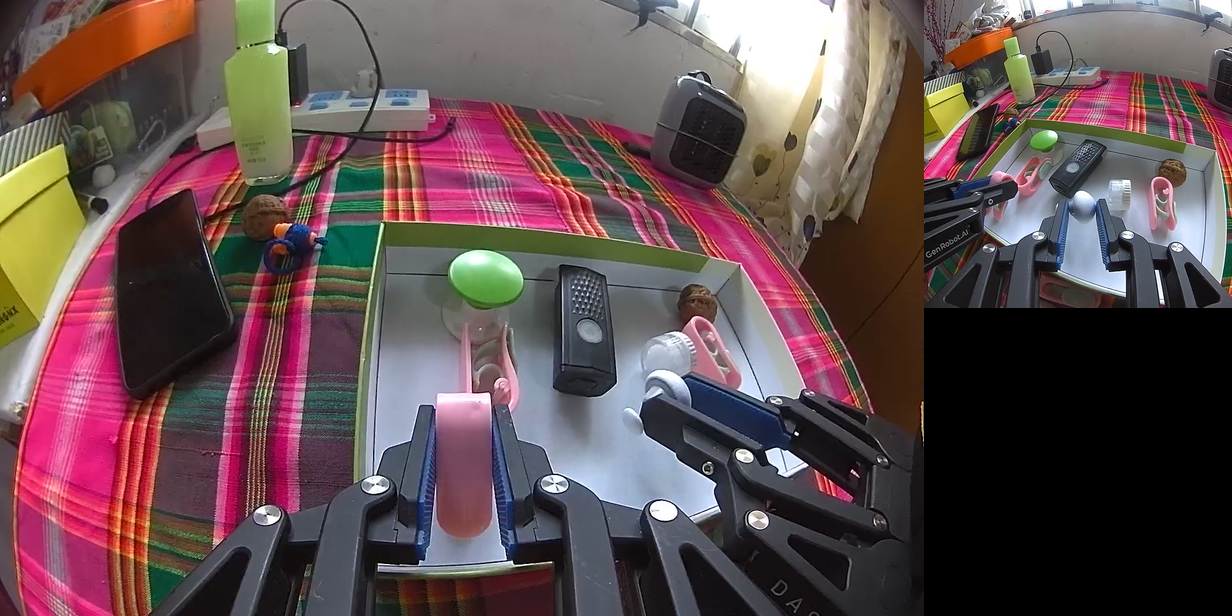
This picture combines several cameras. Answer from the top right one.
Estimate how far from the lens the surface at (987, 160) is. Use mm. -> ~169 mm
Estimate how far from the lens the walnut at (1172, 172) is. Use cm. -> ~13.7 cm
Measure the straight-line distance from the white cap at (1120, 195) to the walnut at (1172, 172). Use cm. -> ~5.8 cm
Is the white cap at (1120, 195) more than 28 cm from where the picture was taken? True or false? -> false
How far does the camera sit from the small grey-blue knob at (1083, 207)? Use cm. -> ~11.2 cm
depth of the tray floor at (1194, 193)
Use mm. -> ~137 mm
